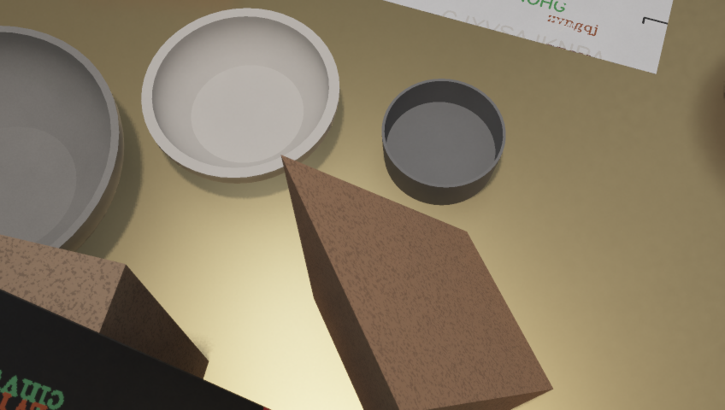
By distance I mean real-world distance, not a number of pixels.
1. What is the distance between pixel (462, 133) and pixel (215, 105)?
11.5cm
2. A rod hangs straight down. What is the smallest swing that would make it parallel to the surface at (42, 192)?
90°
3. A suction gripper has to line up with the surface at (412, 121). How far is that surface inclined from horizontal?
0°
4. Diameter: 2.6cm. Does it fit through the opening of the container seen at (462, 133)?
yep
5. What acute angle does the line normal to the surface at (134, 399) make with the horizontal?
31°
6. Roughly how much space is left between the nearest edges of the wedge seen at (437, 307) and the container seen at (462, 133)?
1.4cm
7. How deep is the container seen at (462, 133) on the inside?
1.6cm
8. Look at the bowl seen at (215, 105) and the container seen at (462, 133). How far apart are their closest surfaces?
2.1cm
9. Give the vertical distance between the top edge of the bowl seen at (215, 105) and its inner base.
2.1cm
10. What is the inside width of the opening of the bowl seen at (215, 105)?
7.8cm
